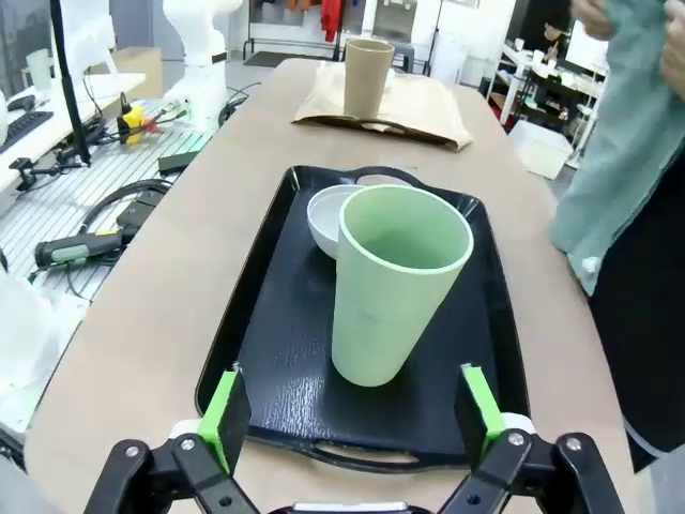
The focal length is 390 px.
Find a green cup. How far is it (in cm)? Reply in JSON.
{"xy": [396, 283], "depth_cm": 21.9}
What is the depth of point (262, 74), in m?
3.44
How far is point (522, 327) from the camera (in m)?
0.41
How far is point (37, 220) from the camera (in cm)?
63.3
